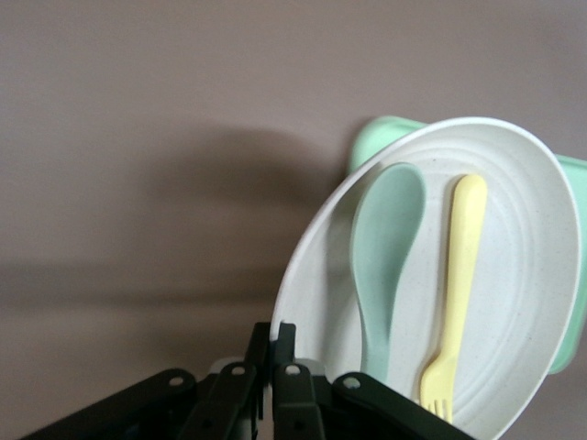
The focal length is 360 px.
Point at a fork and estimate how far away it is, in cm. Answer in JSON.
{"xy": [437, 384], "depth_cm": 21.2}
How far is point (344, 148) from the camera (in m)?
0.287
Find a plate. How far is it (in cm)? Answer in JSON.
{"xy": [526, 274], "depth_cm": 21.9}
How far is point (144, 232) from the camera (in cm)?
24.2
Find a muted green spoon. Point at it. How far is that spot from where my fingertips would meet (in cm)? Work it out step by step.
Where the fingertips would meet: pixel (274, 358), depth ≈ 16.4 cm
Muted green spoon: pixel (390, 210), depth ≈ 16.6 cm
Forward = object depth − fingertip depth = 16.6 − 16.4 = 0.2 cm
Right of the fingertips ≈ 5.4 cm
Down from the fingertips ≈ -6.9 cm
Distance = √(forward² + right² + down²) = √(0.2² + 5.4² + (-6.9)²) = 8.8 cm
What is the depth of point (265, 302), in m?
0.286
